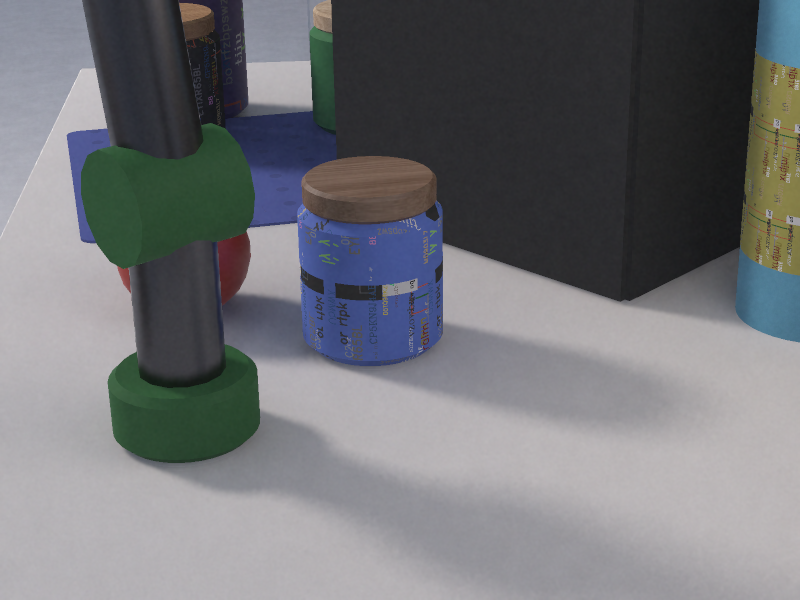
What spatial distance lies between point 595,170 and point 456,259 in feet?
0.417

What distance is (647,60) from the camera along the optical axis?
2.739 feet

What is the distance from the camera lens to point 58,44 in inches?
173.02

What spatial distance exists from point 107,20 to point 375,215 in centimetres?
18.3

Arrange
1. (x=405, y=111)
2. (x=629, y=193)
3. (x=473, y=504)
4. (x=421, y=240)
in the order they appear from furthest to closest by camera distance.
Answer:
(x=405, y=111) > (x=629, y=193) > (x=421, y=240) > (x=473, y=504)

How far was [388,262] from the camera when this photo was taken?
31.06 inches

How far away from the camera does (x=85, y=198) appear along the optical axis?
0.704 metres

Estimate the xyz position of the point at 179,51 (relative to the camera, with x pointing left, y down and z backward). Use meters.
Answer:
(0.100, -0.113, -0.678)

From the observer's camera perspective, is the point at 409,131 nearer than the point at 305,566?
No

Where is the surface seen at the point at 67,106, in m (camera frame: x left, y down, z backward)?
(0.289, -0.168, -1.299)

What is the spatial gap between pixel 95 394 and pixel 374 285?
15.9 cm

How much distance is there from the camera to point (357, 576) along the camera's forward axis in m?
0.633

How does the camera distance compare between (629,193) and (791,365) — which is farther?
(629,193)

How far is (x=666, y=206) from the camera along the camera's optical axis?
2.919ft

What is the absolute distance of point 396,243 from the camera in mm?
786

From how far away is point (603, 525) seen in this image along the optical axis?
2.187 ft

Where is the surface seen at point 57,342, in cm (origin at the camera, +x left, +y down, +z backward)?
(19.6, 2.4, -85.4)

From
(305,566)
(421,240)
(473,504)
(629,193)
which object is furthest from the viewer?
(629,193)

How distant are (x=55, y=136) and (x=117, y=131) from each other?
56.2 centimetres

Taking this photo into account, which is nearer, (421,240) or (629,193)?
(421,240)

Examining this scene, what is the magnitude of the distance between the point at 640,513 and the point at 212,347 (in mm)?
218

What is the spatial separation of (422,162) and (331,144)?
22.1 centimetres

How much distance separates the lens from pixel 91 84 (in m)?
1.364
